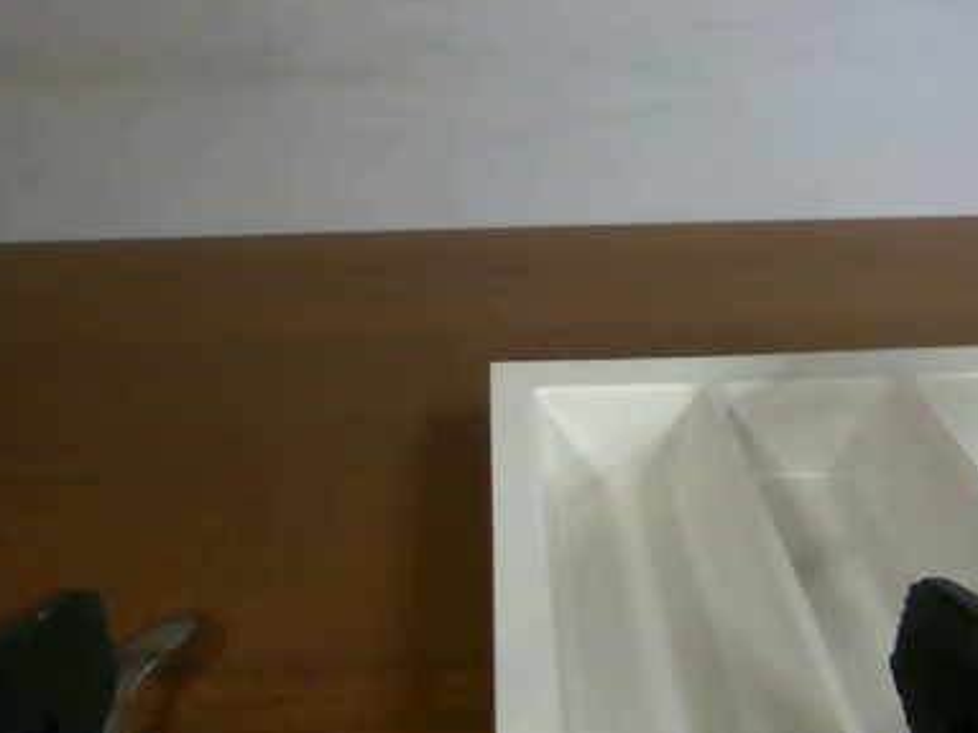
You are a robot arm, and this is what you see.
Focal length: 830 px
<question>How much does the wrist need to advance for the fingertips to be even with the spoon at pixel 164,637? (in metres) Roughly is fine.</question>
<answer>about 0.15 m</answer>
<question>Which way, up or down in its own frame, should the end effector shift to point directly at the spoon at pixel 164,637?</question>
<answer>down</answer>
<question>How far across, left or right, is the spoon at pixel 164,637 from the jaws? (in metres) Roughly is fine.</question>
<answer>left: 0.12 m</answer>
